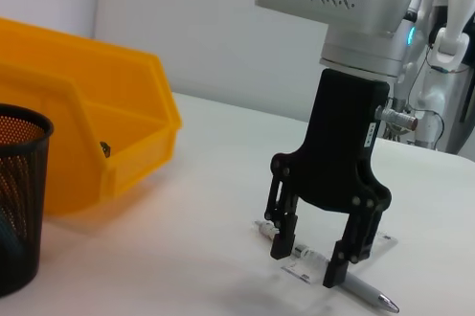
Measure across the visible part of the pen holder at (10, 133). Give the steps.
Real span ≈ 12.3 cm
Edges: (13, 106), (13, 291)
Apparent span = 291 − 106 = 185 px
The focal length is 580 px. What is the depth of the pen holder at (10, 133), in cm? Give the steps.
Distance from the camera = focal length × real span ÷ apparent span = 580 × 12.3 ÷ 185 = 38.6 cm
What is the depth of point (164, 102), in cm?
56.3
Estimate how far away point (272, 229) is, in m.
0.505
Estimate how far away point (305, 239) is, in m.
0.518
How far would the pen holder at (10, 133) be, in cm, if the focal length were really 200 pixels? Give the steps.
Distance from the camera = focal length × real span ÷ apparent span = 200 × 12.3 ÷ 185 = 13.3 cm
